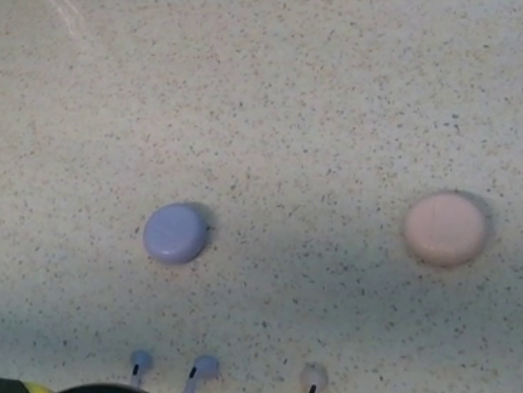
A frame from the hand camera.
Q: If I push the lilac case at <176, 233> from its right side, will it move toward the centre or away from the centre of the photo?
A: Away from the centre
Q: A vertical line starts at the photo's centre and slides sideways. To reach a side edge without ever crossing the lilac case at <176, 233>, which way should it slide, left or right?
A: Right
